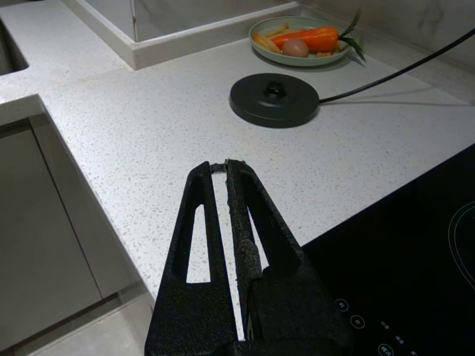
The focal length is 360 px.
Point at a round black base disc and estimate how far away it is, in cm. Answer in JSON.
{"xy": [273, 97], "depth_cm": 56.4}
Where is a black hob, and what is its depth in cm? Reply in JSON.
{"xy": [434, 263], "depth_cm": 36.7}
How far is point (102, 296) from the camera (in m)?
1.126
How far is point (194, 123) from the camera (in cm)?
55.0
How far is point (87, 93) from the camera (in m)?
0.614
